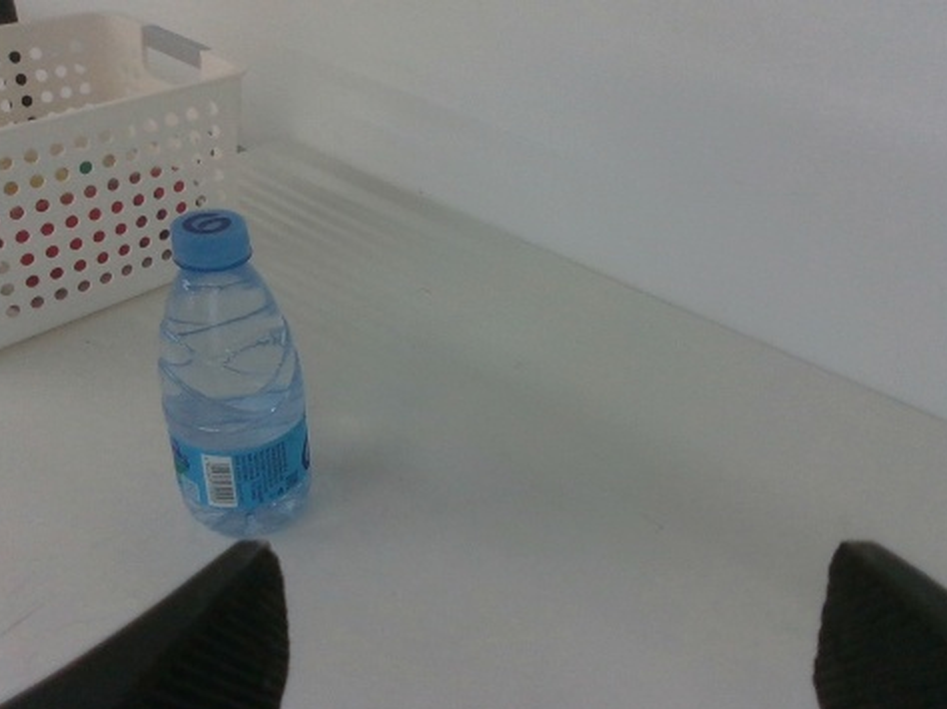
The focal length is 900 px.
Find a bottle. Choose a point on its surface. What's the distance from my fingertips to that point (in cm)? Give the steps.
Where the fingertips would meet: at (562, 598), depth ≈ 11.9 cm
Bottle: at (234, 406), depth ≈ 42.1 cm
Forward = object depth - fingertip depth = 42.1 - 11.9 = 30.2 cm
Right of the fingertips ≈ -13.5 cm
Down from the fingertips ≈ -0.9 cm
Distance = √(forward² + right² + down²) = √(30.2² + (-13.5)² + (-0.9)²) = 33.1 cm
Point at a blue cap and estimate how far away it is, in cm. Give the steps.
Pixel: (206, 232)
Edges: (172, 240), (248, 240)
Span in pixels = 248 - 172 = 76 px
True span ≈ 3.1 cm
Depth = focal length · true span / span in pixels = 900 · 3.1 / 76 = 36.7 cm
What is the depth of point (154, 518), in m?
0.471
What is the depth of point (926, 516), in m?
0.513
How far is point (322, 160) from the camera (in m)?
0.838
